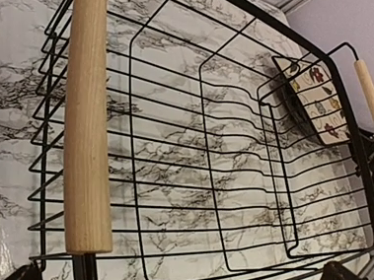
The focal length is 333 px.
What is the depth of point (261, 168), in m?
0.52
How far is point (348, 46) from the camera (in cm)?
77.6
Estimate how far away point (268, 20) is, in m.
0.41
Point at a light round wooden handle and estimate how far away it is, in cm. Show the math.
Location: (89, 68)
Edges: (68, 73), (106, 73)
Apparent size = 106 − 68 = 38 px
Real size ≈ 1.8 cm
Depth = focal length × real size / apparent size = 333 × 1.8 / 38 = 15.8 cm
